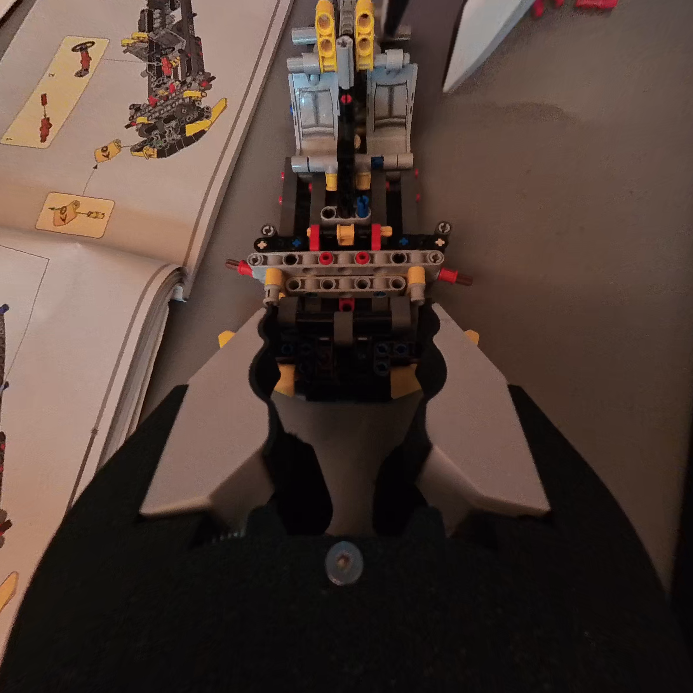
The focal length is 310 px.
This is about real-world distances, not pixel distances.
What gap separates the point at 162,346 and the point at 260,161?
12.2 centimetres

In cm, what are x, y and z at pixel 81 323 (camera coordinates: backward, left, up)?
(-15.4, 12.9, 1.1)

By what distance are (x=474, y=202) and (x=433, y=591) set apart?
0.588 feet

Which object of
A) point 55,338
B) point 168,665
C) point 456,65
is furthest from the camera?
point 55,338

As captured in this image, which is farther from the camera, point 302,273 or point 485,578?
point 302,273

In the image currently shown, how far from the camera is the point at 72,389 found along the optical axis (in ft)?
0.49

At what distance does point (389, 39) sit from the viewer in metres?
0.19

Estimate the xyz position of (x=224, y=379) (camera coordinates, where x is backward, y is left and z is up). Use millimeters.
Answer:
(-93, 36, -10)

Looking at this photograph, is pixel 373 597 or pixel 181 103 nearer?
pixel 373 597

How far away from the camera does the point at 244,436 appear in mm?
76

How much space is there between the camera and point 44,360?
0.503 feet

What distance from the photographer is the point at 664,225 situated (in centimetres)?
16.0

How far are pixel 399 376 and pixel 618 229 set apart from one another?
5.61 inches

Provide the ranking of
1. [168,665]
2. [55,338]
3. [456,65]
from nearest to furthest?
1. [168,665]
2. [456,65]
3. [55,338]

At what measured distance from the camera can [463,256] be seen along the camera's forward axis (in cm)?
16.4

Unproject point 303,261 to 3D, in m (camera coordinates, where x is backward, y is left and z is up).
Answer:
(-0.139, 0.019, 0.038)

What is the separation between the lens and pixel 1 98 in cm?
21.1

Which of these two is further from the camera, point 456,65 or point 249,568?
point 456,65

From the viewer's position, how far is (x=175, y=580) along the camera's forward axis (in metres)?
0.05

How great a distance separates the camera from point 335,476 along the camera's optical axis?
14.1 centimetres

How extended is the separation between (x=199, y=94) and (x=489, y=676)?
0.929 feet

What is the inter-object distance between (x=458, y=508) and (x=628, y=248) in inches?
6.85

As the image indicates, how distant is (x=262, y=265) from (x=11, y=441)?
145 millimetres
